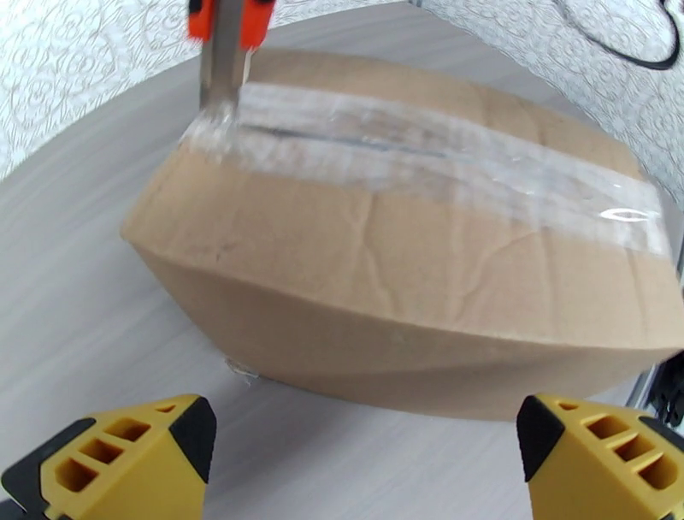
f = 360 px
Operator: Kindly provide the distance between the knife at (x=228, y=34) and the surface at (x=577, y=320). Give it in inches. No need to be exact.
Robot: About 6 inches.
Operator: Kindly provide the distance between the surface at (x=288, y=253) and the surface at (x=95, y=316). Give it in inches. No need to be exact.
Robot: About 10 inches.
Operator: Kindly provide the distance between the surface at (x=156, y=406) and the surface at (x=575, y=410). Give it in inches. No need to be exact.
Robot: About 4 inches.
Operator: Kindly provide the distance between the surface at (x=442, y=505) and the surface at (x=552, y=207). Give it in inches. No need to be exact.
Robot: About 8 inches.
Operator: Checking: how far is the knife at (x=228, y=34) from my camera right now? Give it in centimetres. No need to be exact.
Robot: The knife at (x=228, y=34) sits about 10 centimetres away.
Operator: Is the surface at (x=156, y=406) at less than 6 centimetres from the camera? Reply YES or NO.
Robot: NO
